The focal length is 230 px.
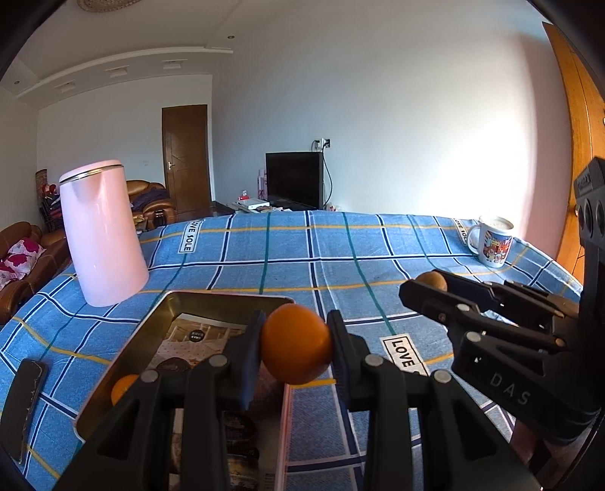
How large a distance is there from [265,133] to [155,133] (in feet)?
7.838

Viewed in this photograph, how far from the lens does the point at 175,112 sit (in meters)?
3.154

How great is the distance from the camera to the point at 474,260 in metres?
0.406

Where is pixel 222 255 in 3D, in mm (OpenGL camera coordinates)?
(-132, 5, -400)

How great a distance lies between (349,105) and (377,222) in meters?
1.374

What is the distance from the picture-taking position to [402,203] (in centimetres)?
130.4

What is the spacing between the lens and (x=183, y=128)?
3.399 meters

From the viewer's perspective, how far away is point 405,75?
0.941m

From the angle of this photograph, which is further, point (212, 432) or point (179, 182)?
point (179, 182)

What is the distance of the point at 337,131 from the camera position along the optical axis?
153.3 centimetres

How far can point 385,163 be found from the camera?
4.318 feet

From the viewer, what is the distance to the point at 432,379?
6.2 centimetres

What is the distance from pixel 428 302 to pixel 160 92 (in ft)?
15.487

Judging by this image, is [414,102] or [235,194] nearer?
[414,102]

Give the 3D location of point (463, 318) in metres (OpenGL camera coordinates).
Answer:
(0.080, -0.029, -0.086)

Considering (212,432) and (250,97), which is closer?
(212,432)

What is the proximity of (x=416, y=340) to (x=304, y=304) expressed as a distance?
0.147 meters
